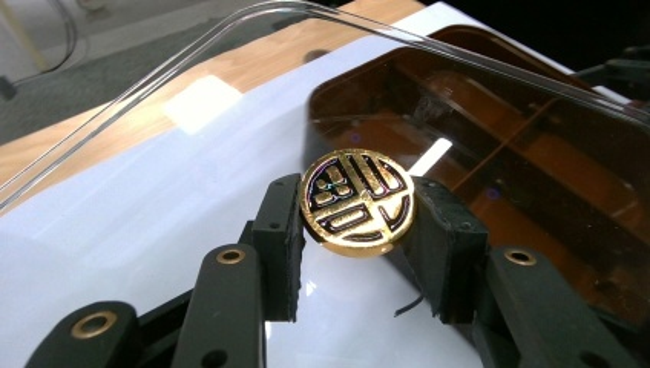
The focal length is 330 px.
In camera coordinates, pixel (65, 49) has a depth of 139 cm.
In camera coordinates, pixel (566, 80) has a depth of 33 cm.
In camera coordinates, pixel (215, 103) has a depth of 33 cm.
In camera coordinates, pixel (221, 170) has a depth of 28 cm.
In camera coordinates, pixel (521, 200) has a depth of 28 cm.
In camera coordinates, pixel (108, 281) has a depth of 22 cm.
